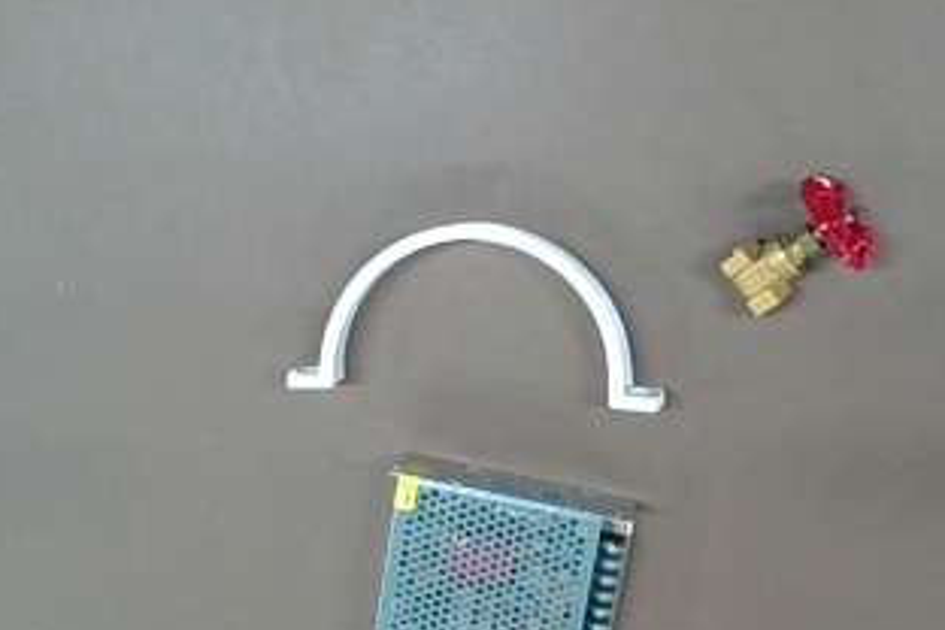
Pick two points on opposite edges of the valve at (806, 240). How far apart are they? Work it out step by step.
True size ≈ 7.1 cm
Edges: (734, 285), (856, 210)
Size in pixels = sqrt((856 - 734)^2 + (285 - 210)^2) = 143 px
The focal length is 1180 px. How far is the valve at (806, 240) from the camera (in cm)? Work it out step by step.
Distance = focal length * true size / size in pixels = 1180 * 7.1 / 143 = 58.6 cm
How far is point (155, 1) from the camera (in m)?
0.61
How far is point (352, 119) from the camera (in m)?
0.62
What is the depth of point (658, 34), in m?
0.59
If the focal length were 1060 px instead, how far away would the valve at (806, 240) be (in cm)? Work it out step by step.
Distance = focal length * true size / size in pixels = 1060 * 7.1 / 143 = 52.6 cm
